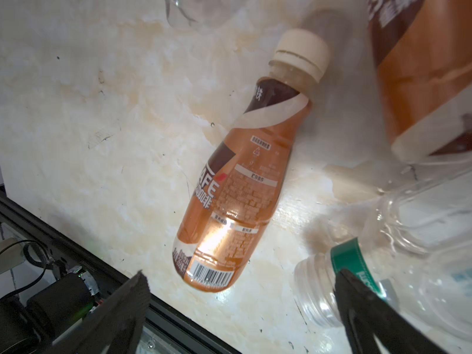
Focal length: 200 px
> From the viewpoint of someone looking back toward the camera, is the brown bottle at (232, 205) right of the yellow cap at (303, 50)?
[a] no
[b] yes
b
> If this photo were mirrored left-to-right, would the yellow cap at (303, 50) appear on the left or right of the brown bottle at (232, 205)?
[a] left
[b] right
a
